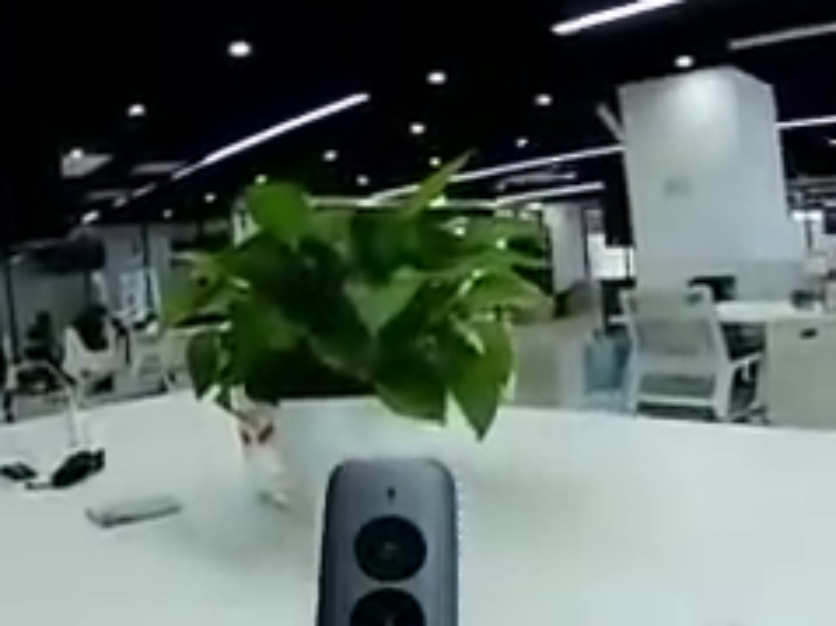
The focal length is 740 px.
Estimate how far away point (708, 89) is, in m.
4.602
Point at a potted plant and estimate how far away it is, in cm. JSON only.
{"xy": [351, 316], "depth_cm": 61.8}
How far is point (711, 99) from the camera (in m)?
4.599
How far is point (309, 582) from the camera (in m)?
0.579
